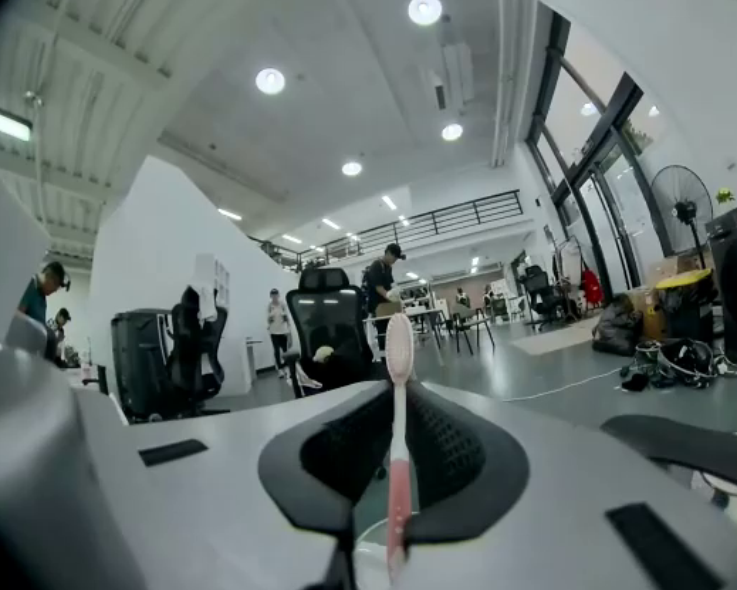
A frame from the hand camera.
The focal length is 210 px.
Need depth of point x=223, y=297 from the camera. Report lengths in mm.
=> Its depth is about 3156 mm.
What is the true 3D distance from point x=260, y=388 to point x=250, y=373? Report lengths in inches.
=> My estimate is 19.8 in.
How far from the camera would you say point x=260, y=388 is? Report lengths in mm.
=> 2925 mm.
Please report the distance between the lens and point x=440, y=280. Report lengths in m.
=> It's about 7.410 m away.
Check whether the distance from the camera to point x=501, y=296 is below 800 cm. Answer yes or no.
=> yes
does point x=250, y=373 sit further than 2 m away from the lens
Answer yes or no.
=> yes
